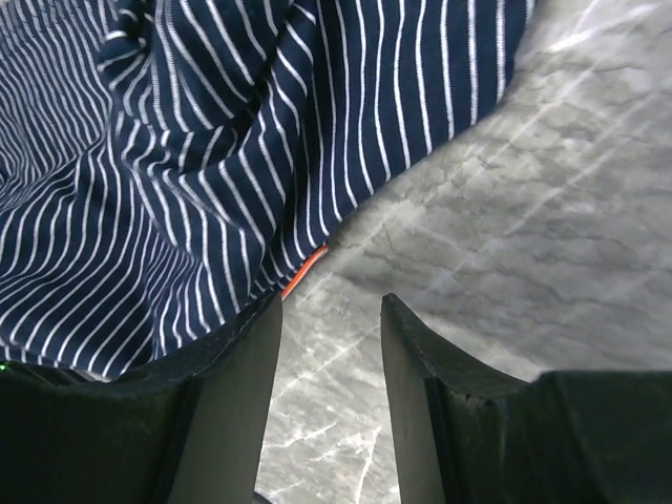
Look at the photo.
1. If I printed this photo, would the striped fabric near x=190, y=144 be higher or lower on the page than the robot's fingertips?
higher
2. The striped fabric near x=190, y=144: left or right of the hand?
left
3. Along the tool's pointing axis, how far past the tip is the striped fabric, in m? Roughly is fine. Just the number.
0.02
